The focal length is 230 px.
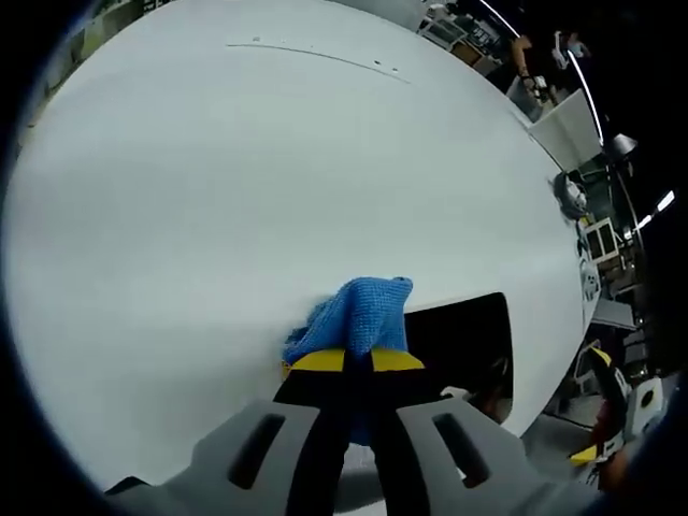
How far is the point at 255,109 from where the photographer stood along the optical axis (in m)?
0.17

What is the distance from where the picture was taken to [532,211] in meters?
0.35

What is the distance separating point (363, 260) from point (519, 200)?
0.35 m

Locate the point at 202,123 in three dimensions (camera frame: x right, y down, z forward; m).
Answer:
(-0.136, -0.120, 0.146)

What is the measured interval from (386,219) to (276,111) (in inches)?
5.86

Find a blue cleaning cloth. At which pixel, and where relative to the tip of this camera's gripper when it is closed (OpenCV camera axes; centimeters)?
[355,317], offset (0.4, -1.8, -0.8)

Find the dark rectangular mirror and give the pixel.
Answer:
(462, 339)

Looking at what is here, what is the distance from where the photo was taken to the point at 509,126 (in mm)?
519

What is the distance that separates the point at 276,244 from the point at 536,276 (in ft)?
1.22

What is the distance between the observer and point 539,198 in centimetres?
40.1

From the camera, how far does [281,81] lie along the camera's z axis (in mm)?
196

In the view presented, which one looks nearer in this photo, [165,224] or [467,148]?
[165,224]

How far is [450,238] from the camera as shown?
0.21m

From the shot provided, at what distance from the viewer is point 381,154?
0.21m

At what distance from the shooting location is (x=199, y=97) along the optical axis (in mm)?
151

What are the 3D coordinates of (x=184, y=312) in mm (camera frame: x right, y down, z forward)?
(-101, 33, 106)

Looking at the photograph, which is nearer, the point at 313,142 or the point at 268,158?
the point at 268,158

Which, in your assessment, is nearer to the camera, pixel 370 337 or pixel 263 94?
pixel 370 337

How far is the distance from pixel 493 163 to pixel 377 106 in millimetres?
236

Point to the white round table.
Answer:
[248,161]
